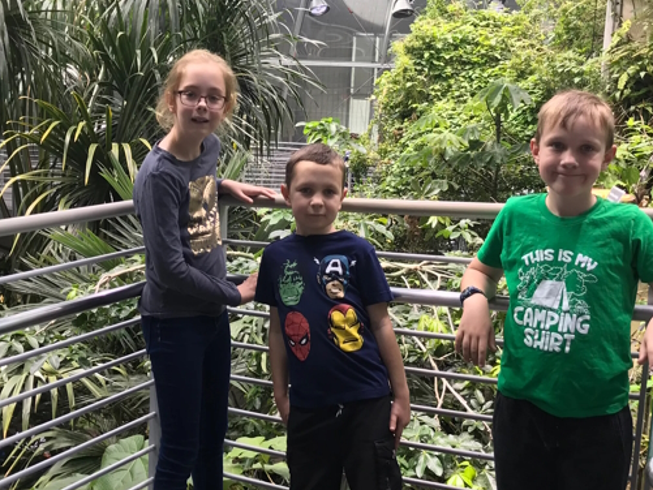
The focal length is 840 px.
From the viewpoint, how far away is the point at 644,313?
2005 mm

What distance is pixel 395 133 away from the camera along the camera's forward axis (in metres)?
8.72

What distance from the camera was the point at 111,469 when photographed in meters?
2.51

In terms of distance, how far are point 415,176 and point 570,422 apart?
193 inches

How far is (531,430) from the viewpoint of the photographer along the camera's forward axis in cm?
181

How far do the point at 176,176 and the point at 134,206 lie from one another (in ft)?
0.68

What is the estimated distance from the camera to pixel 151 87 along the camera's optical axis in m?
5.13

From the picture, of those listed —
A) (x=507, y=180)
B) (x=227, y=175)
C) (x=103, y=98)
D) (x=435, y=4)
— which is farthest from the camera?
(x=435, y=4)

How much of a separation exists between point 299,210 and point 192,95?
1.28 feet

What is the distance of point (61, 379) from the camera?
2149mm

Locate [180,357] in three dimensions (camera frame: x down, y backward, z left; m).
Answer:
(0.28, -2.11, 0.37)

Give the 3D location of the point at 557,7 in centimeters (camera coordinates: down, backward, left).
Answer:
(-204, -725, -197)

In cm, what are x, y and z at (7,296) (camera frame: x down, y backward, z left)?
(30, -473, 184)

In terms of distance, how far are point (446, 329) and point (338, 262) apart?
2167mm

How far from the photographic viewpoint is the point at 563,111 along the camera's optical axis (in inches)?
67.8

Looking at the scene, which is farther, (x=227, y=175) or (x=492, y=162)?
(x=492, y=162)

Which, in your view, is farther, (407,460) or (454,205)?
(407,460)

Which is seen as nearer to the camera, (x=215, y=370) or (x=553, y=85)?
(x=215, y=370)

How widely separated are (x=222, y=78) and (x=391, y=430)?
969 mm

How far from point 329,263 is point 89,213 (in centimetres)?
73

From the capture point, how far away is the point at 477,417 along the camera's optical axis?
2.21 metres

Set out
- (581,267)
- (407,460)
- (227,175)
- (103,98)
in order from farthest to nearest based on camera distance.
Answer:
(103,98) → (227,175) → (407,460) → (581,267)

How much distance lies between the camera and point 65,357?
11.9 ft
